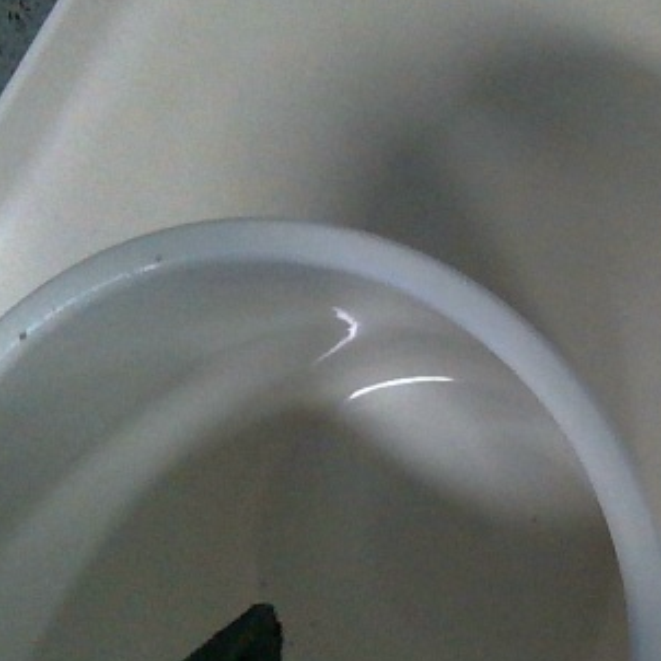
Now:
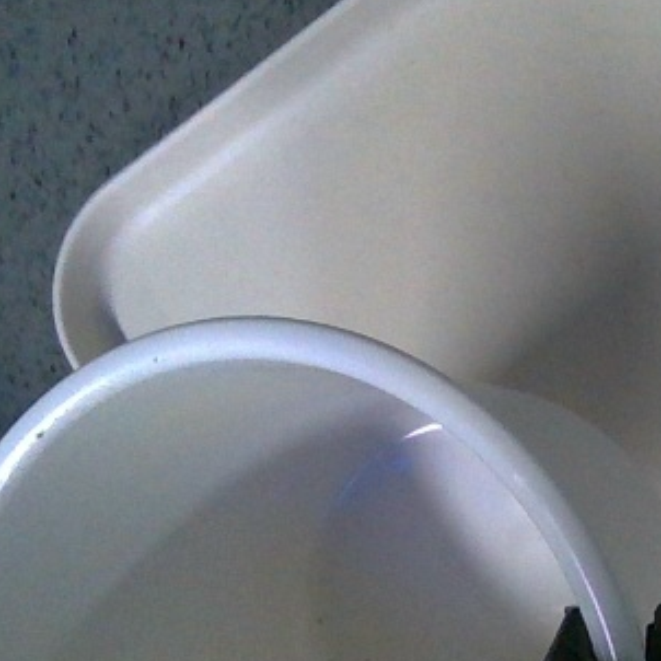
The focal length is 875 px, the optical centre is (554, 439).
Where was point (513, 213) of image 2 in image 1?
[365, 136]
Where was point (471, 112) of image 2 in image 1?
[272, 49]
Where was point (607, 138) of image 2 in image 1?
[433, 15]
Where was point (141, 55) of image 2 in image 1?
out of view
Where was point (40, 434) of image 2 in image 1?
moved
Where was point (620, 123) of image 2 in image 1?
out of view
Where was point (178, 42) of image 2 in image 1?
out of view
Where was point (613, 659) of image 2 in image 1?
on the gripper
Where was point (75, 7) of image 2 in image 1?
out of view
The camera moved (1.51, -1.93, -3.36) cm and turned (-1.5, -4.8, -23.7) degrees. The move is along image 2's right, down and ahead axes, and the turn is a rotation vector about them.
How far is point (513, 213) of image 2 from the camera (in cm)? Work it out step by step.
In image 1: (365, 136)
Lens distortion: small
Without the rotation = (365, 136) rotated by (1.5, 4.8, 23.7) degrees = (579, 78)
Shift in y = 78 - 213 = -135 px
Pixels from centre = 78 - 439 = -361 px
Depth = (focal length · move down - pixels from centre · move ahead) / shift = (875 · (-1.93) - (-361) · (-3.36)) / (-135) = (-1688.75 - 1212.96) / (-135) = -2901.71 / (-135) = 21.5 cm
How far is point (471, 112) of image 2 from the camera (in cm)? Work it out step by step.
In image 1: (272, 49)
Lens distortion: small
Without the rotation = (272, 49) rotated by (1.5, 4.8, 23.7) degrees = (529, -38)
Shift in y = -38 - 112 = -150 px
Pixels from centre = -38 - 439 = -477 px
Depth = (focal length · move down - pixels from centre · move ahead) / shift = (875 · (-1.93) - (-477) · (-3.36)) / (-150) = (-1688.75 - 1602.72) / (-150) = -3291.47 / (-150) = 21.9 cm
